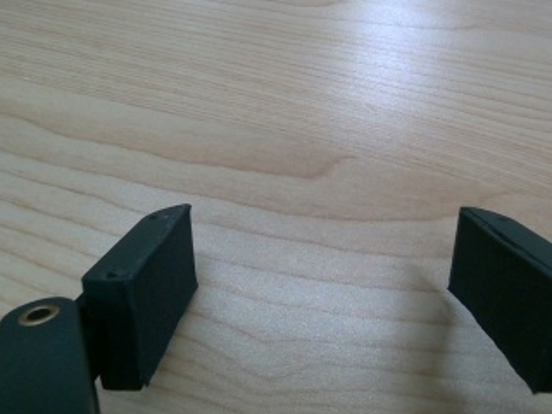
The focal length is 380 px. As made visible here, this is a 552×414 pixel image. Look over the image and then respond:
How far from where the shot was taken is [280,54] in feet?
0.512

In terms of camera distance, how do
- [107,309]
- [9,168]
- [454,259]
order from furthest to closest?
1. [9,168]
2. [454,259]
3. [107,309]

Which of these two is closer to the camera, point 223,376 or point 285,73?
point 223,376

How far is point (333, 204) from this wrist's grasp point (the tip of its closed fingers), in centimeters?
1.1

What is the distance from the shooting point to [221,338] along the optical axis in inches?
3.84

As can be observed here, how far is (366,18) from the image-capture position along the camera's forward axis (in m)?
0.172

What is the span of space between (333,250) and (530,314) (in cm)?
5.5

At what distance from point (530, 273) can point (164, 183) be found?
10.1 cm

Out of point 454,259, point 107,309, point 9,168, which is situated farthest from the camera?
point 9,168

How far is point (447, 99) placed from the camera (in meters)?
0.146

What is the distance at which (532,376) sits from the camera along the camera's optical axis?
65 mm

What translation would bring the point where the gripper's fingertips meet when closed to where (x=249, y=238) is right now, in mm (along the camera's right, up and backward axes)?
(-22, -3, -1)

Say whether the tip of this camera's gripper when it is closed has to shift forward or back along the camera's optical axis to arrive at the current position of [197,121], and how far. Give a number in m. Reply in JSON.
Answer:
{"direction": "forward", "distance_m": 0.023}

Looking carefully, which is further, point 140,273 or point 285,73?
point 285,73

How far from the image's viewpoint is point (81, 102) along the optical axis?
138mm

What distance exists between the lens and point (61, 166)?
12.4 centimetres

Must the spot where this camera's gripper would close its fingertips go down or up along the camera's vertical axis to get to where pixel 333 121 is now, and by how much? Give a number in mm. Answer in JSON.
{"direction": "up", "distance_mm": 38}

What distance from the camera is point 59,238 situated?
11.1 centimetres

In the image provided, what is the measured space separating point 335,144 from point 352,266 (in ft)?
0.151

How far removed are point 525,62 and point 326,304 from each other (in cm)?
14.5

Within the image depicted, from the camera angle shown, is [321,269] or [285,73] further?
[285,73]

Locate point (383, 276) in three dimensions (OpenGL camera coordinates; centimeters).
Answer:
(3.1, -2.0, -10.7)

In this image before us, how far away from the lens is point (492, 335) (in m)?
0.075

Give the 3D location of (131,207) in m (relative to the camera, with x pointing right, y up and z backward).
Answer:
(-0.044, 0.000, -0.117)

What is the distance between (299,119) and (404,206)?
4.9 centimetres

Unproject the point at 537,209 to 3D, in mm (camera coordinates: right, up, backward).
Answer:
(87, -1, -121)
